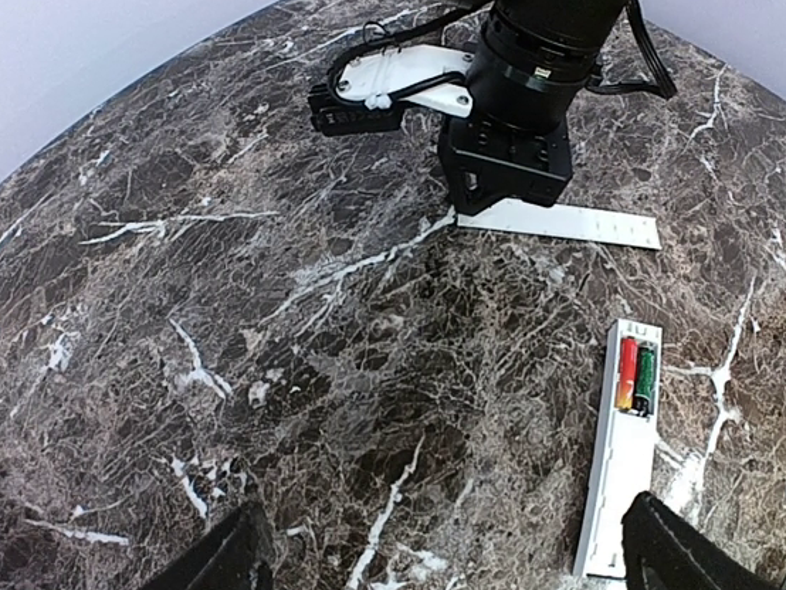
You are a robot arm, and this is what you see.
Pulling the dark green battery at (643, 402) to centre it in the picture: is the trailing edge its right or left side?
right
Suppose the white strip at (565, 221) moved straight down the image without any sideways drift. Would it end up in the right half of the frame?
yes
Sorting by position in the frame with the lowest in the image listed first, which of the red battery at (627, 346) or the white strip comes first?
the red battery
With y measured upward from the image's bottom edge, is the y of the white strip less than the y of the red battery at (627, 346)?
no
